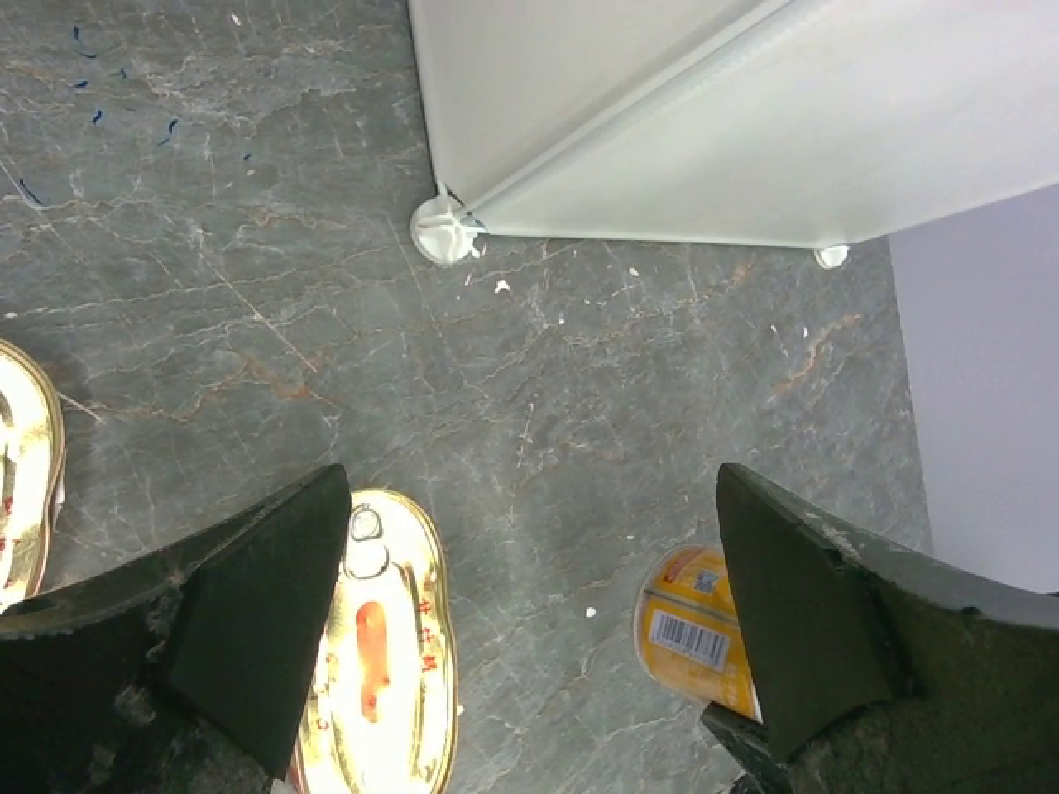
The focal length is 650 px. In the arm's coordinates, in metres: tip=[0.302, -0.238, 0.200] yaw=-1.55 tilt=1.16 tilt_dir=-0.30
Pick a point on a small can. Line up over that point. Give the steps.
Small can: pixel (685, 624)
Spot straight below the gripper: (294, 497)
Error right in the picture ≈ 0.120 m
Error up in the picture ≈ -0.054 m
Picture right, in the arm's axes = (cos(yaw), sin(yaw)) = (cos(-1.55), sin(-1.55)) = (0.021, -1.000)
Picture up, in the arm's axes = (-sin(yaw), cos(yaw)) = (1.000, 0.021)
Move = error right * picture right + error up * picture up = 0.120 * (0.021, -1.000) + (-0.054) * (1.000, 0.021) = (-0.051, -0.121) m
New position = tip + move = (0.302, -0.238) + (-0.051, -0.121) = (0.251, -0.359) m
Distance to move = sqrt((-0.051)^2 + (-0.121)^2) = 0.131 m
Lined up before moving (within 0.02 m)? 0.131 >= 0.02, so no
